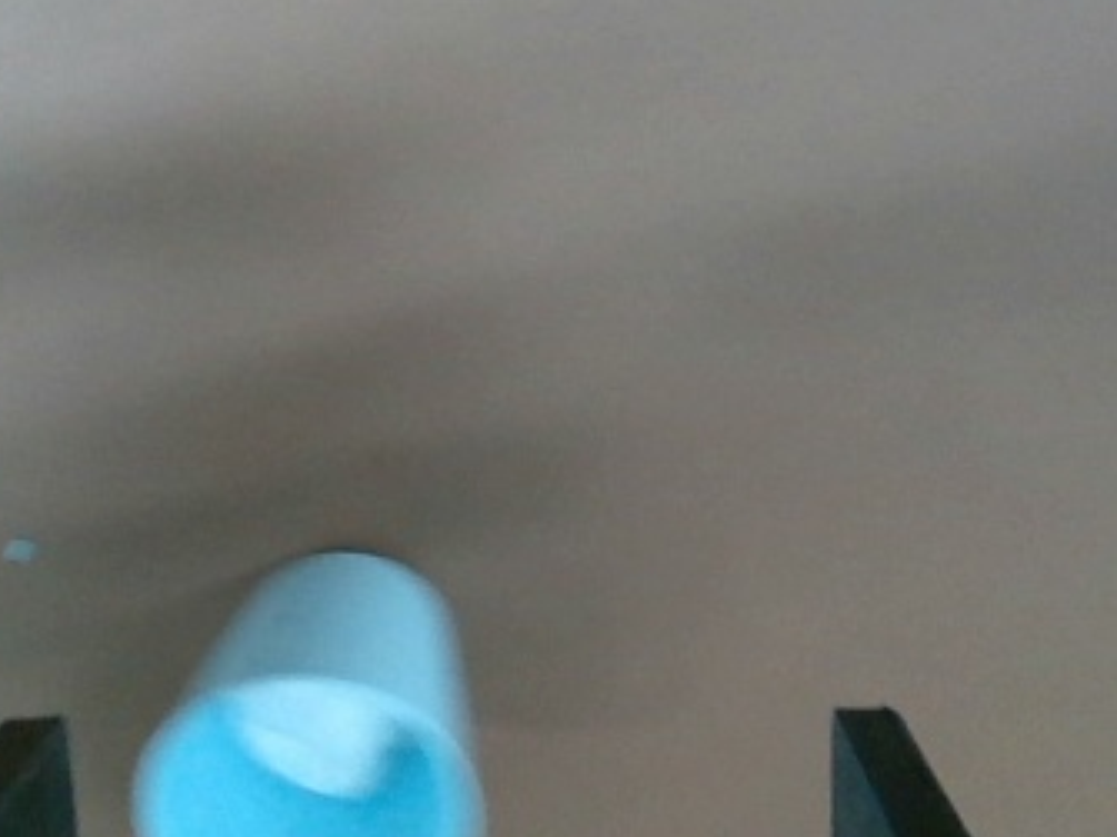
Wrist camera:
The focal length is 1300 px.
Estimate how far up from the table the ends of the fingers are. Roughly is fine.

8 inches

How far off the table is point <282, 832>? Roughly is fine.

3 inches

